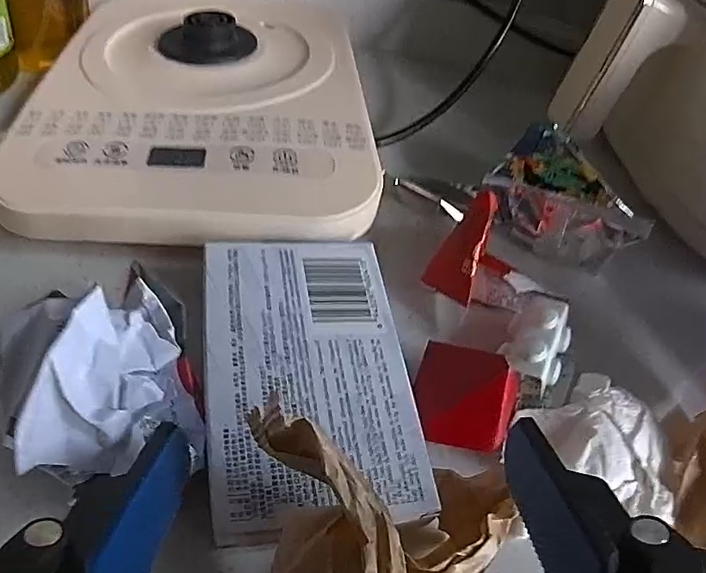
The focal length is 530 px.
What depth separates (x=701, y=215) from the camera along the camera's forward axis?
0.265 meters

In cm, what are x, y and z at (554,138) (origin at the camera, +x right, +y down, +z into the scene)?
(9.6, -7.1, 23.4)

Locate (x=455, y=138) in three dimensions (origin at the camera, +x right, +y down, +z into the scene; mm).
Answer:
(61, -89, 303)

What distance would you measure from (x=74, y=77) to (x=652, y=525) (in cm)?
28.8

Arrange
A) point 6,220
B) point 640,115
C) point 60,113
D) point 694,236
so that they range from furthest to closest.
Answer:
point 640,115, point 694,236, point 60,113, point 6,220

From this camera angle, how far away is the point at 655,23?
0.228m

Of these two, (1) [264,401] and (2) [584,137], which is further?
(2) [584,137]

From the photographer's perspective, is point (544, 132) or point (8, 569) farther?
point (544, 132)

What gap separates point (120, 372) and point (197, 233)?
88 mm

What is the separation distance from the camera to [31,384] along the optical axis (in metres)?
0.094

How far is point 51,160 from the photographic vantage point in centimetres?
18.8

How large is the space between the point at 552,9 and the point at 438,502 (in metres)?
0.384

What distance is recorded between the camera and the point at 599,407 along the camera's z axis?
0.171 metres

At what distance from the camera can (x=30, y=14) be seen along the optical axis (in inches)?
9.73

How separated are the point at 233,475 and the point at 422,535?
2.10 inches

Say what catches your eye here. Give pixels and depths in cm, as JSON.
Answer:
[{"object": "crumpled white paper ball", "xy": [102, 377], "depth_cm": 10.7}, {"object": "white tissue", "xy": [612, 438], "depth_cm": 16.4}, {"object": "crumpled brown paper", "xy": [363, 557], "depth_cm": 9.8}, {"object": "beige induction cooker", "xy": [190, 120], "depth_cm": 22.2}, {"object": "shiny snack packet", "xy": [559, 196], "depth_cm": 22.3}, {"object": "grey printed box", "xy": [309, 369], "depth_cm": 15.9}]

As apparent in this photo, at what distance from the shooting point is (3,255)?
0.186 meters

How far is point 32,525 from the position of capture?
6.9 centimetres
